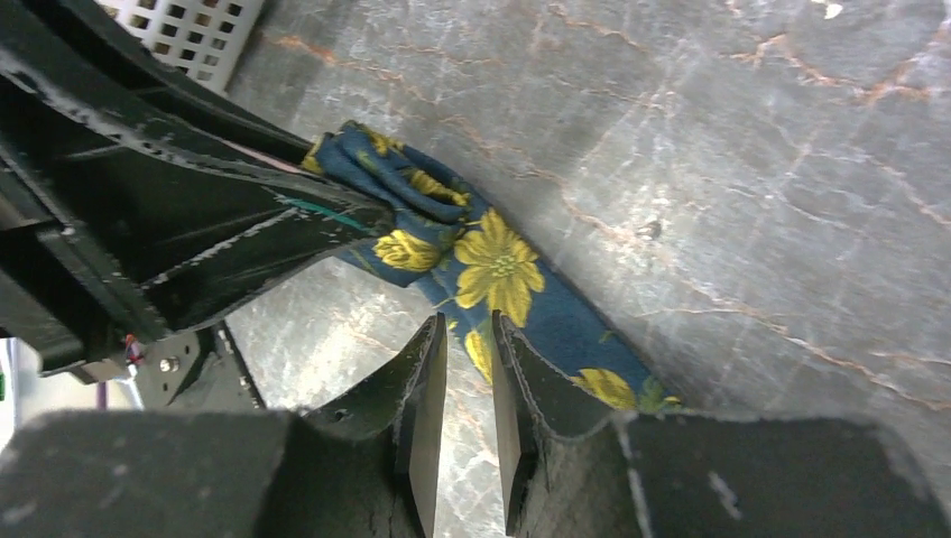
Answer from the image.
Left of the end effector or right of it, where's the white basket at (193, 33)?
a) left b) right
a
How far ahead of the fingertips is the white basket, measured along the gripper's pointing direction?
a) 36 centimeters b) 17 centimeters
b
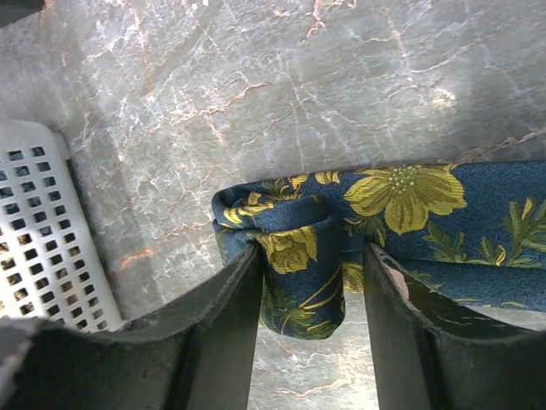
Left of the end effector or right of it, where's the white basket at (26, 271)?
a) right b) left
b
How far ahead of the fingertips is the white basket, measured along the gripper's pointing direction? A rough figure will do.
4 centimeters.
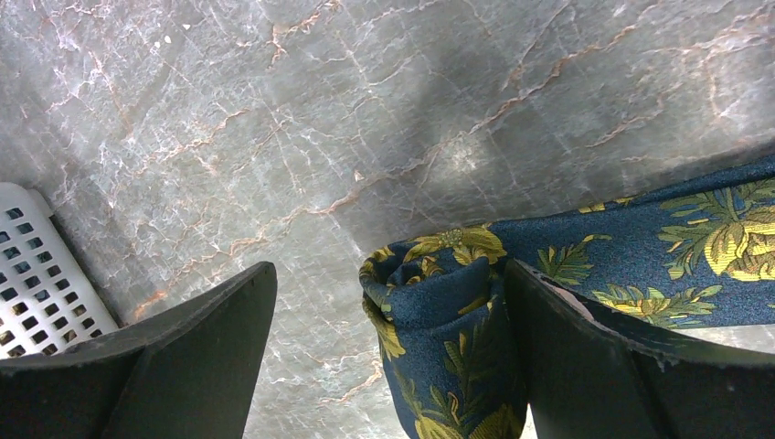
Left of the end effector or right of it, where's the white basket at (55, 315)?
a) left b) right
a
How far ahead of the fingertips is the white basket, measured along the gripper's pointing direction?
a) 5 centimeters b) 3 centimeters c) 8 centimeters d) 2 centimeters
b
